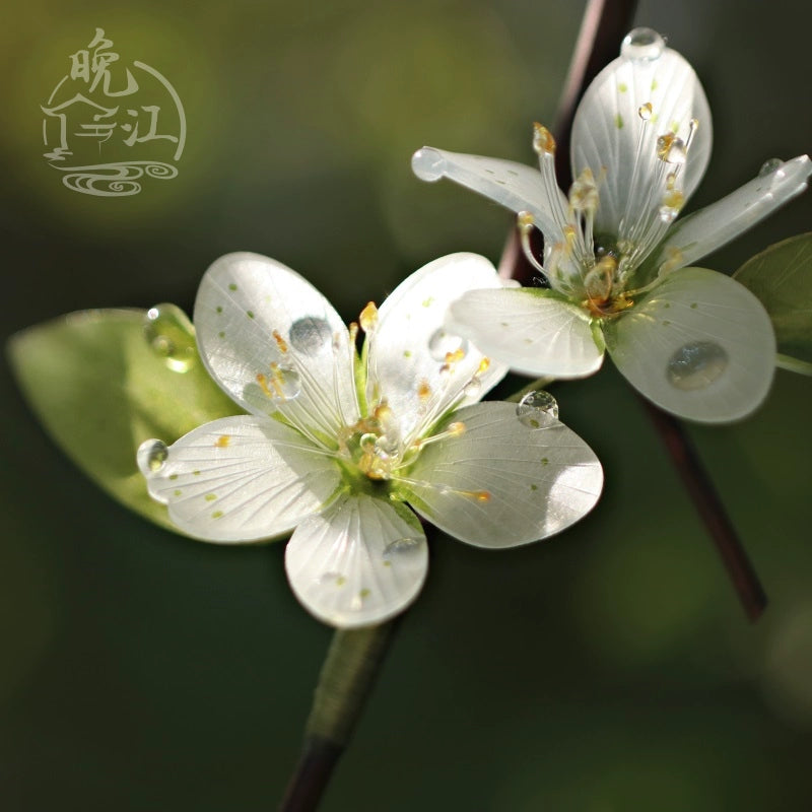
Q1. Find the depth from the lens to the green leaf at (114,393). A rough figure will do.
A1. 0.14 meters

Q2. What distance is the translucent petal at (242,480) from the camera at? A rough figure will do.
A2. 0.13 meters

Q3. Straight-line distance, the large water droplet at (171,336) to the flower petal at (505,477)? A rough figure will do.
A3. 0.03 meters

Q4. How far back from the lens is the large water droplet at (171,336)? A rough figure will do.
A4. 0.13 meters

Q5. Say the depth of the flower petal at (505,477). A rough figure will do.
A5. 0.13 meters

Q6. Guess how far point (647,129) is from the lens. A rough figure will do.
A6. 0.14 meters

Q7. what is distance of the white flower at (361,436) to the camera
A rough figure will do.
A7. 0.14 meters

